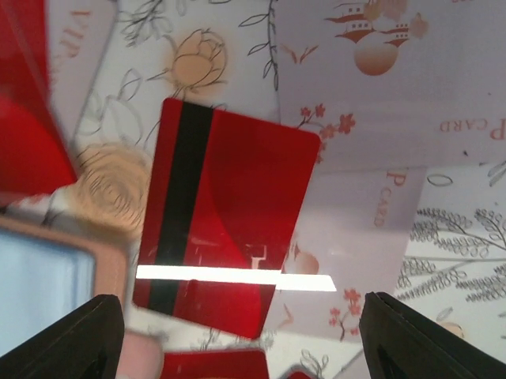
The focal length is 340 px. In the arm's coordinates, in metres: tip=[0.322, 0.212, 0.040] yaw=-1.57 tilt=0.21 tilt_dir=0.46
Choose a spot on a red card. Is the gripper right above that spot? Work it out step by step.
Red card: pixel (233, 161)
Where the gripper would land: (254, 261)
Gap right in the image ≈ -0.007 m
Gap up in the image ≈ 0.038 m
Image right, in the arm's axes = (cos(yaw), sin(yaw)) = (cos(-1.57), sin(-1.57)) = (0.001, -1.000)
Image up, in the arm's axes = (-sin(yaw), cos(yaw)) = (1.000, 0.001)
Move = gap right × image right + gap up × image up = -0.007 × (0.001, -1.000) + 0.038 × (1.000, 0.001) = (0.038, 0.007) m
Target = tip + move = (0.322, 0.212) + (0.038, 0.007) = (0.360, 0.219) m
Length of the move = √(0.038² + 0.007²) = 0.039 m
Lined up (within 0.02 m)? 0.039 ≥ 0.02, so no
